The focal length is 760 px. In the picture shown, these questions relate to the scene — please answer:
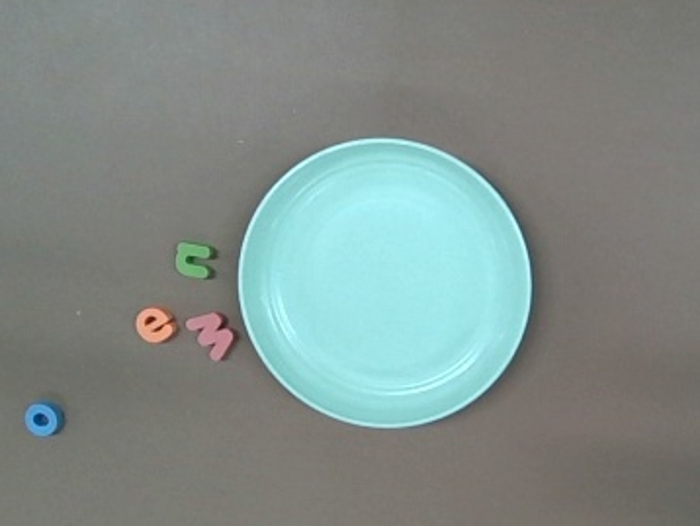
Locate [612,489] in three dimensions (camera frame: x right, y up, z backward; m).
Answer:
(0.192, -0.166, -0.526)

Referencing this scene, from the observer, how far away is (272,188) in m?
0.546

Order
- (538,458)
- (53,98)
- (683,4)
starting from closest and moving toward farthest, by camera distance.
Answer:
(683,4) < (538,458) < (53,98)

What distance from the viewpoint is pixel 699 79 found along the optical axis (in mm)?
479

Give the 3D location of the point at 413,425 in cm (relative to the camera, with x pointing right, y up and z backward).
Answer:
(4.5, -11.3, -52.4)

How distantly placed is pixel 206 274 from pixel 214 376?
0.250 feet

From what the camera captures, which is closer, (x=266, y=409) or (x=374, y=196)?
(x=374, y=196)

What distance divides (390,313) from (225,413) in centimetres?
14.8

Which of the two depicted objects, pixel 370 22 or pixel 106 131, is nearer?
pixel 370 22

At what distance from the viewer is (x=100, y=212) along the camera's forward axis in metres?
0.574

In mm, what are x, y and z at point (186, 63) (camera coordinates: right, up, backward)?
(-110, 136, -546)

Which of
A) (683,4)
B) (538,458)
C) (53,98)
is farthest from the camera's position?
(53,98)

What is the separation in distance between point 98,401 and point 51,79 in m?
0.235

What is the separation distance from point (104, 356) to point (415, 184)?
10.49 inches

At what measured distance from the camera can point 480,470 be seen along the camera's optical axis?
0.544 meters

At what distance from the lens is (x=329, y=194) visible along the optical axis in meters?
0.528

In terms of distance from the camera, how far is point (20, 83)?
57.3 cm

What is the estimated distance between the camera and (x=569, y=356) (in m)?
0.519

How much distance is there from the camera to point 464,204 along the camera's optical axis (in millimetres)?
508

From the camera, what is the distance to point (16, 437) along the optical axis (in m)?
0.613

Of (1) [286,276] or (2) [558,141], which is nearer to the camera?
(2) [558,141]

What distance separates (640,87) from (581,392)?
0.705 feet

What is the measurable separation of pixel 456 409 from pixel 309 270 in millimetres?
141
